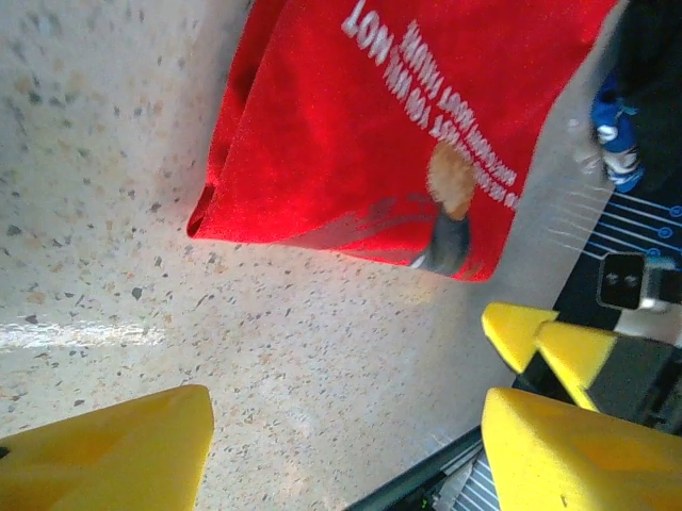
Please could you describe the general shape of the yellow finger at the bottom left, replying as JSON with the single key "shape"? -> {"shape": "tapered with a rounded tip"}
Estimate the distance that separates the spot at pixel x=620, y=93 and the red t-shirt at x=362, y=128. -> 32.8 cm
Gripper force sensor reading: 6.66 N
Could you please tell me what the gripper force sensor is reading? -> The gripper force sensor is reading 6.66 N.
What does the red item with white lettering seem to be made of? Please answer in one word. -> Fabric
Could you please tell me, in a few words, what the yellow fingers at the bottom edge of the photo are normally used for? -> Gripping and picking up objects
